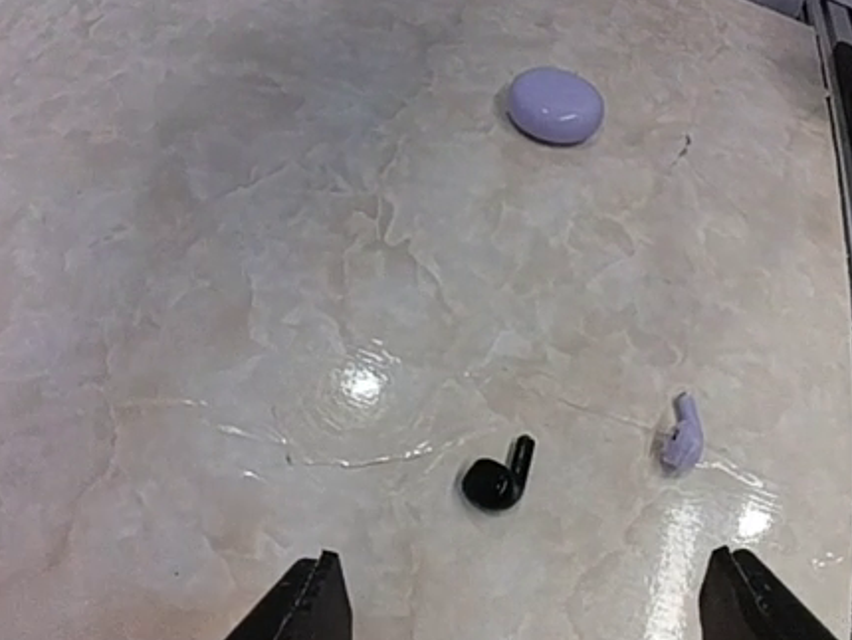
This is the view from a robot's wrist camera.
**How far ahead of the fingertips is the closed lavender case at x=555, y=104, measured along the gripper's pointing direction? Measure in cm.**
27.0

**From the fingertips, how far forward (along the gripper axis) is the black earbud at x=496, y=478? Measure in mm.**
96

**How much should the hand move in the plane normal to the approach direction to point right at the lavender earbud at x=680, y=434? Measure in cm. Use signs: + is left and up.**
-5.7, -7.6

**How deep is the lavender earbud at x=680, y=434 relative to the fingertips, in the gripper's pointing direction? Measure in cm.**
11.8

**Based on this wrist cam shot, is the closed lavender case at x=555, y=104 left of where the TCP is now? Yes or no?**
no

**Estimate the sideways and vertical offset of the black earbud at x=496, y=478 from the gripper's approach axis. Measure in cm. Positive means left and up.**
0.7, -7.3

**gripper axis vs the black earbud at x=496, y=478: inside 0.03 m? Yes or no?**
no

